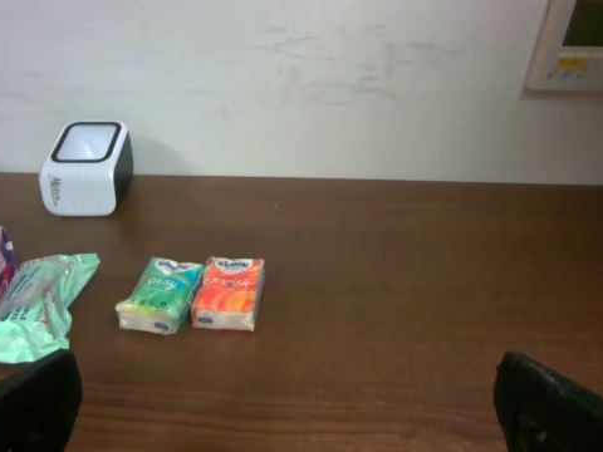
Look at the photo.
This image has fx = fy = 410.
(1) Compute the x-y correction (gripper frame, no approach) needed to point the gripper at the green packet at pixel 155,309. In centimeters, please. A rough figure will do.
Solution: Shift 10 cm left and 12 cm down.
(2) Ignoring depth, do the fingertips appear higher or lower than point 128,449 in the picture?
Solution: The fingertips are higher in the picture.
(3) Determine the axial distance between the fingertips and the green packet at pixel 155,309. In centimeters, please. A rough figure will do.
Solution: Roughly 19 cm ahead of the tips.
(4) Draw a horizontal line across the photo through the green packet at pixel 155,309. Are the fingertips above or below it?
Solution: The fingertips appear below the green packet at pixel 155,309 in the photo.
